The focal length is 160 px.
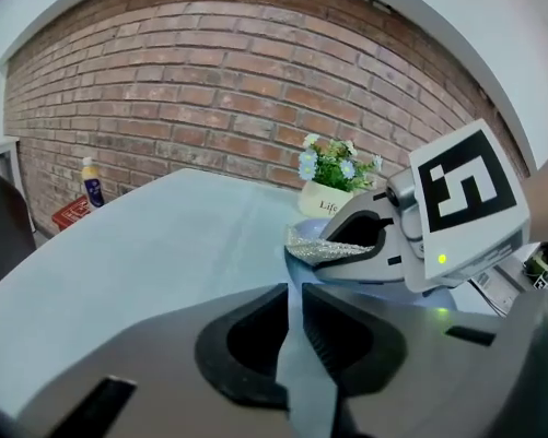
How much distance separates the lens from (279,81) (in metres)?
0.36

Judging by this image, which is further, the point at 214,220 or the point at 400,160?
the point at 400,160

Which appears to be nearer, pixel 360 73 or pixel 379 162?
pixel 379 162

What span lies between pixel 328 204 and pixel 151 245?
12.11 inches

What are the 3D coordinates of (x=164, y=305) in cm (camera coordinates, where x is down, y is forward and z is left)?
(7.6, 12.5, 9.6)

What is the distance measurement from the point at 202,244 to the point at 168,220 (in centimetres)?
7.6

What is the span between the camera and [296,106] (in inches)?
15.28

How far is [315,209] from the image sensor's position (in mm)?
337

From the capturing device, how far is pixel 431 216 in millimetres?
73

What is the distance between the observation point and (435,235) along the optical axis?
6.8cm

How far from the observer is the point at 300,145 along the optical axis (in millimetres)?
439

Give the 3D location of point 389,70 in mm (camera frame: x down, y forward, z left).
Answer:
(-450, 310, -342)

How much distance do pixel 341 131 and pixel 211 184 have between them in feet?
1.28

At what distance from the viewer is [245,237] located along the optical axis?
9.53 inches

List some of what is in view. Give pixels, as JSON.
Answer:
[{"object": "plate", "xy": [305, 273]}]

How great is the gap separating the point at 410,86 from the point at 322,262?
621 millimetres

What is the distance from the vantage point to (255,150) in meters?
0.45

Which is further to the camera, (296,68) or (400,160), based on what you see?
(400,160)
